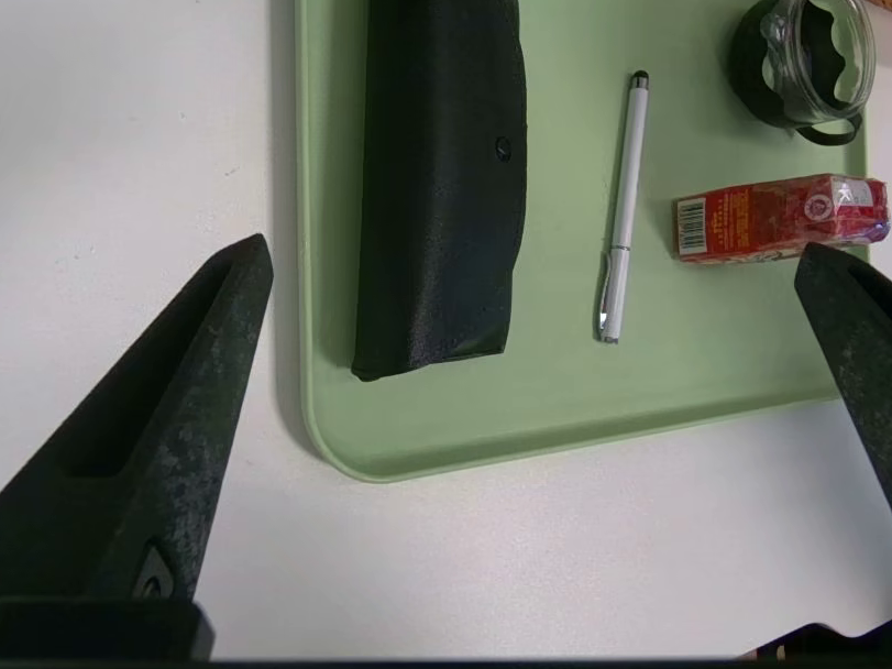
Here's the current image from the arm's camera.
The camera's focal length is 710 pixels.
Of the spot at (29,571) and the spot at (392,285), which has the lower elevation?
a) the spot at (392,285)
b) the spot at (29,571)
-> a)
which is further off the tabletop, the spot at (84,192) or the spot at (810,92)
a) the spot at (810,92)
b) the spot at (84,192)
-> a)
